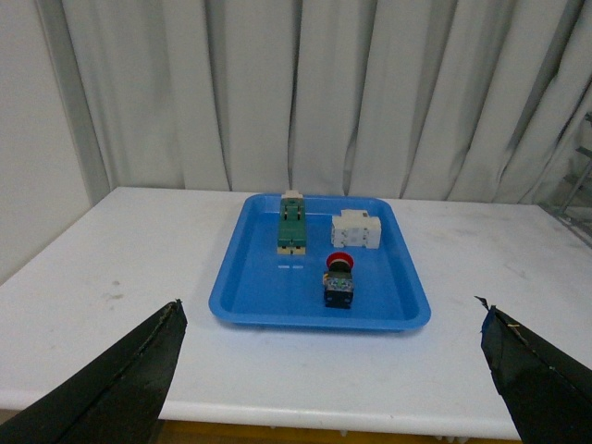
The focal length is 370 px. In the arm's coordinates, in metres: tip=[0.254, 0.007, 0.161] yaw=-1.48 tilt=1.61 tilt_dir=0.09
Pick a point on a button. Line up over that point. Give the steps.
Button: pixel (339, 282)
Where the gripper would land: below the image
Gap right in the image ~ 0.051 m
Gap up in the image ~ 0.300 m
Image right, in the arm's axes = (cos(yaw), sin(yaw)) = (cos(-1.48), sin(-1.48)) = (0.091, -0.996)
Image up, in the arm's axes = (-sin(yaw), cos(yaw)) = (0.996, 0.091)
Move = gap right * image right + gap up * image up = 0.051 * (0.091, -0.996) + 0.300 * (0.996, 0.091) = (0.303, -0.023) m
Goal = tip + move = (0.254, 0.007) + (0.303, -0.023) = (0.557, -0.016) m
Distance to move = sqrt(0.303**2 + (-0.023)**2) = 0.304 m
Lined up to begin with (within 0.02 m)? 0.304 >= 0.02, so no
